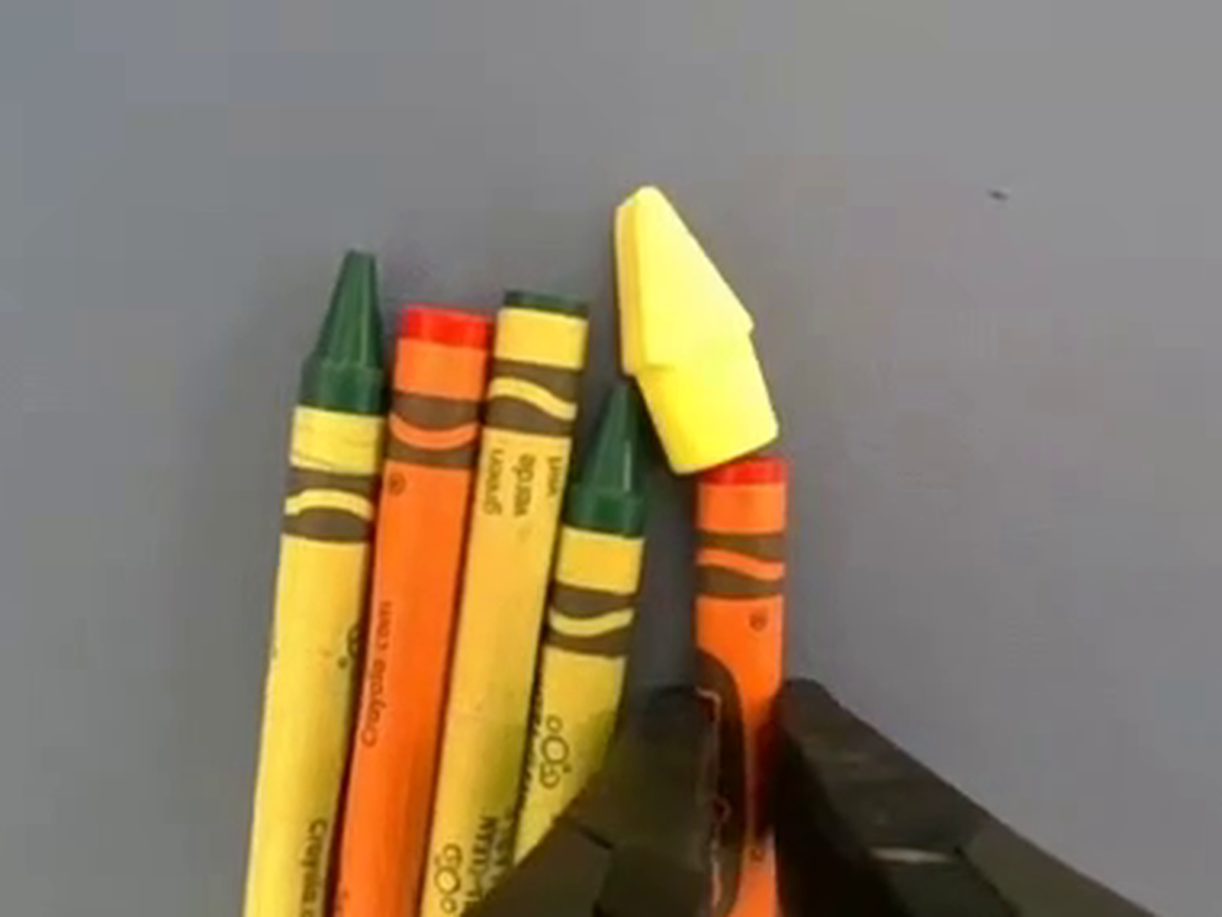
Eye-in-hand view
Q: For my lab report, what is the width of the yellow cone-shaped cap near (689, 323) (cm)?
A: roughly 1.2 cm
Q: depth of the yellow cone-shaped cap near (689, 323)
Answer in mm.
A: roughly 94 mm
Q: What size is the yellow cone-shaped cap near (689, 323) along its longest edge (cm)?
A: roughly 2.5 cm
